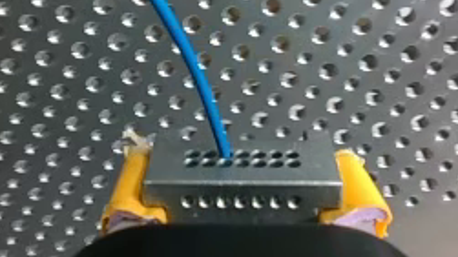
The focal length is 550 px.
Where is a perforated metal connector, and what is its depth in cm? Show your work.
Location: (272, 185)
Edges: (145, 181), (340, 181)
Size in pixels = 340 − 145 = 195 px
True size ≈ 4.0 cm
Depth = focal length × true size / size in pixels = 550 × 4.0 / 195 = 11.3 cm
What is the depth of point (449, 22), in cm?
26.2
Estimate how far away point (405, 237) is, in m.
0.321
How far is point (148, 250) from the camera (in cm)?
8.2
